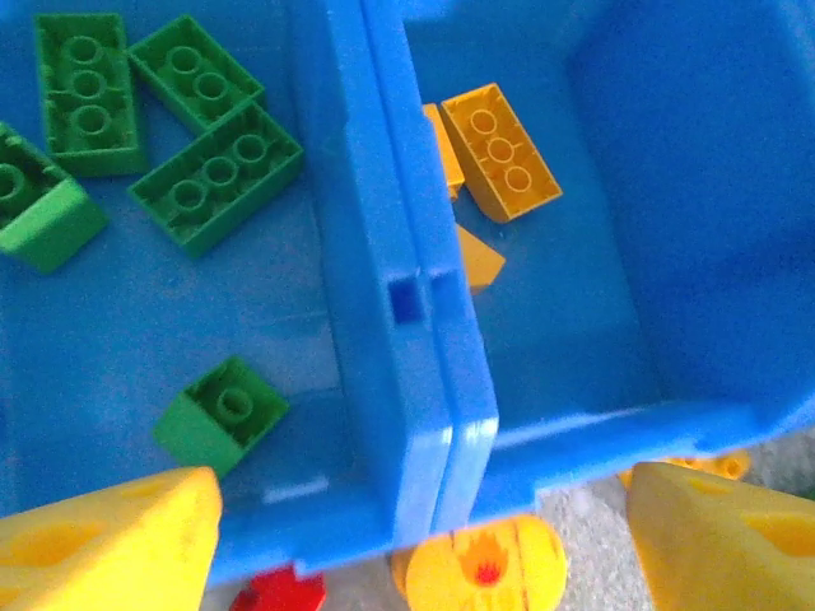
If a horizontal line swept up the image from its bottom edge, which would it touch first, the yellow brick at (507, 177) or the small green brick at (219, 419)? the small green brick
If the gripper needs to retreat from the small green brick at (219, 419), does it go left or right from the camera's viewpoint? right
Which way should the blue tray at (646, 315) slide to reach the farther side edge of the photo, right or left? left
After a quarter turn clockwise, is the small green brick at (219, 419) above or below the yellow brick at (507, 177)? above
